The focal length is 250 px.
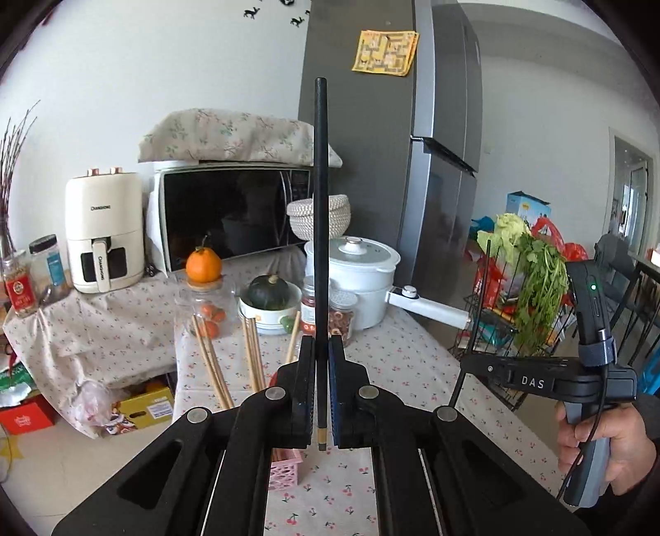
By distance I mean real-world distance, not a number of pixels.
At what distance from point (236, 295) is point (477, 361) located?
52.9cm

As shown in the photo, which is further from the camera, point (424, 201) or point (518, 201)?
point (518, 201)

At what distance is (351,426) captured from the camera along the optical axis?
0.210 ft

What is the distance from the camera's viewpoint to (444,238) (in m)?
0.972

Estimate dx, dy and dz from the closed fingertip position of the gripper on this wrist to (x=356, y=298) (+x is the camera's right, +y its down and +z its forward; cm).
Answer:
(7.2, 0.7, 39.8)

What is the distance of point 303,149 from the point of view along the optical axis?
2.199 ft

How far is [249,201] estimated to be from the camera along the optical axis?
25.63 inches

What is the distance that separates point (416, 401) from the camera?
1.360 feet

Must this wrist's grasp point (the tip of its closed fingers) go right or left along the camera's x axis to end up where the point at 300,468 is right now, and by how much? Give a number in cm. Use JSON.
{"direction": "left", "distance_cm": 3.2}

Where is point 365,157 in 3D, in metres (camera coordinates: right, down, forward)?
(0.149, -0.421, 0.806)

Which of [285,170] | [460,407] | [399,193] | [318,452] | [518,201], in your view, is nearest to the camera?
[318,452]

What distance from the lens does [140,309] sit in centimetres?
54.1

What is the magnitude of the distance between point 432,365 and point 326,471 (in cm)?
33.9

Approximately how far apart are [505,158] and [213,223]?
131.57 inches

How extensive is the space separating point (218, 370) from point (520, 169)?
11.476ft

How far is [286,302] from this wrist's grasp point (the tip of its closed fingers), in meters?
0.463

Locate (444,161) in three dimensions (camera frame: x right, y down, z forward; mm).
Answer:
(425, -408, 747)

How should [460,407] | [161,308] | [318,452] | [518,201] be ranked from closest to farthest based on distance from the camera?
[318,452] < [460,407] < [161,308] < [518,201]

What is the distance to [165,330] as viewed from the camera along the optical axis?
0.600 meters

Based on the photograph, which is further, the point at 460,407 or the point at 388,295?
the point at 388,295

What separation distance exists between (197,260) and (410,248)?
0.626m

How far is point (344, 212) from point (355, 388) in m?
0.604

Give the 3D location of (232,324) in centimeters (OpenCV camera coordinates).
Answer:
(-22.2, 11.4, 58.9)

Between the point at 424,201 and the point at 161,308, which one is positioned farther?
the point at 424,201

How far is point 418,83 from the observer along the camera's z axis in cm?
58.3

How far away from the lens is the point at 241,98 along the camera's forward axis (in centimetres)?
77.4

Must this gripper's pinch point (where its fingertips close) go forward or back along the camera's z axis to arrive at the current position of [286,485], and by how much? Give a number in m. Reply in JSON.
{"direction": "forward", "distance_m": 0.118}
